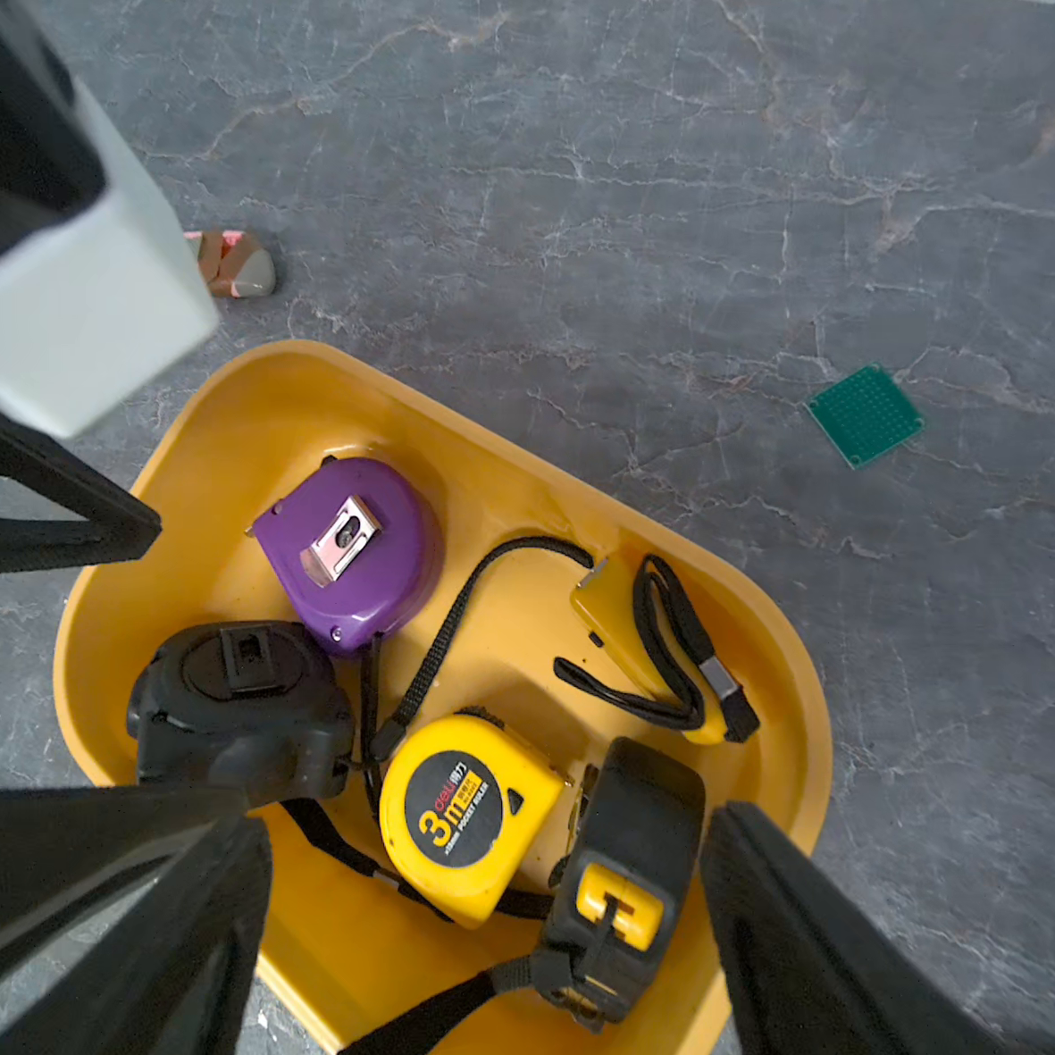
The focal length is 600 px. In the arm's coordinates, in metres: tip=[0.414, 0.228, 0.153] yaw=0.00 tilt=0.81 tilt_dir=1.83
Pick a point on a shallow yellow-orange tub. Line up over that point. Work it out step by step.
Shallow yellow-orange tub: at (357, 950)
Spot straight below the gripper: (578, 791)
Offset right in the picture ≈ -0.073 m
Offset up in the picture ≈ -0.047 m
Picture right, in the arm's axes = (cos(yaw), sin(yaw)) = (cos(0.00), sin(0.00)) = (1.000, 0.000)
Picture up, in the arm's axes = (-sin(yaw), cos(yaw)) = (0.000, 1.000)
Move = offset right × picture right + offset up × picture up = -0.073 × (1.000, 0.000) + (-0.047) × (0.000, 1.000) = (-0.073, -0.047) m
New position = tip + move = (0.414, 0.228) + (-0.073, -0.047) = (0.341, 0.181) m
Distance to move = √((-0.073)² + (-0.047)²) = 0.087 m
Lined up before the move (within 0.02 m)? 0.087 ≥ 0.02, so no
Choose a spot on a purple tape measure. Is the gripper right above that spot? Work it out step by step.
Purple tape measure: at (351, 541)
Spot straight below the gripper: (578, 791)
Offset right in the picture ≈ -0.086 m
Offset up in the picture ≈ 0.085 m
Picture right, in the arm's axes = (cos(yaw), sin(yaw)) = (cos(0.00), sin(0.00)) = (1.000, 0.000)
Picture up, in the arm's axes = (-sin(yaw), cos(yaw)) = (0.000, 1.000)
Move = offset right × picture right + offset up × picture up = -0.086 × (1.000, 0.000) + 0.085 × (0.000, 1.000) = (-0.086, 0.085) m
New position = tip + move = (0.414, 0.228) + (-0.086, 0.085) = (0.328, 0.313) m
Distance to move = √((-0.086)² + 0.085²) = 0.121 m
Lined up (within 0.02 m)? 0.121 ≥ 0.02, so no
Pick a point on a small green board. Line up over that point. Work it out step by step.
Small green board: at (864, 411)
Spot straight below the gripper: (578, 791)
Offset right in the picture ≈ 0.112 m
Offset up in the picture ≈ 0.127 m
Picture right, in the arm's axes = (cos(yaw), sin(yaw)) = (cos(0.00), sin(0.00)) = (1.000, 0.000)
Picture up, in the arm's axes = (-sin(yaw), cos(yaw)) = (0.000, 1.000)
Move = offset right × picture right + offset up × picture up = 0.112 × (1.000, 0.000) + 0.127 × (0.000, 1.000) = (0.112, 0.127) m
New position = tip + move = (0.414, 0.228) + (0.112, 0.127) = (0.526, 0.355) m
Distance to move = √(0.112² + 0.127²) = 0.169 m
Lined up before the move (within 0.02 m)? 0.169 ≥ 0.02, so no
